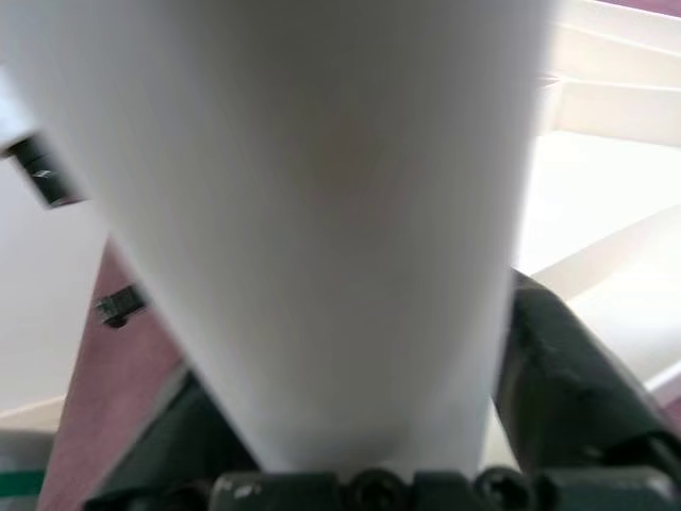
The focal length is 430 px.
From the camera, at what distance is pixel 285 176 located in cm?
4.8

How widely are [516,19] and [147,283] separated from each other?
6.4cm

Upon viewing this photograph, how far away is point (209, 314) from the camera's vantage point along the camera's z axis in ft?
0.203

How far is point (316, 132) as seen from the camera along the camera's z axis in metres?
0.046

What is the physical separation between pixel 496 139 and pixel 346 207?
0.076 feet

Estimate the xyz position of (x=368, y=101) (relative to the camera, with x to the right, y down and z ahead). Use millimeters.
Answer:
(3, -16, 46)

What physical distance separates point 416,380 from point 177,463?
4.0 centimetres

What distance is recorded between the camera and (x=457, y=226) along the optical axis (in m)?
0.058

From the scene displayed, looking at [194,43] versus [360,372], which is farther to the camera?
[360,372]

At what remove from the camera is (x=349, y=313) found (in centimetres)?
5.9

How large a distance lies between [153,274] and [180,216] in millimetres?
14

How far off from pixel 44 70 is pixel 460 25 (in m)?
0.048

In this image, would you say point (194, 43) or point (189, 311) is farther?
point (189, 311)

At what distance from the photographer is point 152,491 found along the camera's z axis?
6.3 centimetres

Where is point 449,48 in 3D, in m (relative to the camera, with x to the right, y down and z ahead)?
(0.012, -0.022, 0.048)

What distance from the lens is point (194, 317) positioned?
64 mm

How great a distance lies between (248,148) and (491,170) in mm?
32

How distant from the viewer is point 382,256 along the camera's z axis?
0.055 m

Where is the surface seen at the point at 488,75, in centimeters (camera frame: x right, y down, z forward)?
(1.8, -2.1, 5.2)

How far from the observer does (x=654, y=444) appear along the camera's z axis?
63 millimetres
